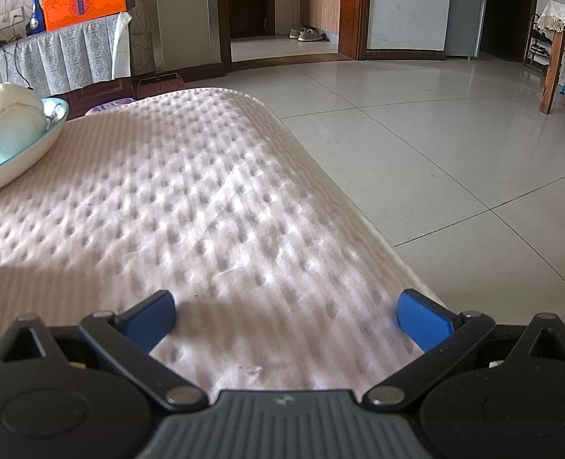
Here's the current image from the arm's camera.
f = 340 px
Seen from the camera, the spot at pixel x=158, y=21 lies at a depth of 154 centimetres.
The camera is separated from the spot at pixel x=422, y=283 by 17 centimetres.
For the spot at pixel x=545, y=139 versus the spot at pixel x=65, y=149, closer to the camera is the spot at pixel x=65, y=149.
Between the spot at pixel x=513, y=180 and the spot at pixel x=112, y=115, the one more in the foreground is the spot at pixel x=112, y=115.
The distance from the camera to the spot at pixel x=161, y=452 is 4 centimetres.
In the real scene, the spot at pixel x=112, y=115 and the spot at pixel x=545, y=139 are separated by 187 centimetres, point to point.
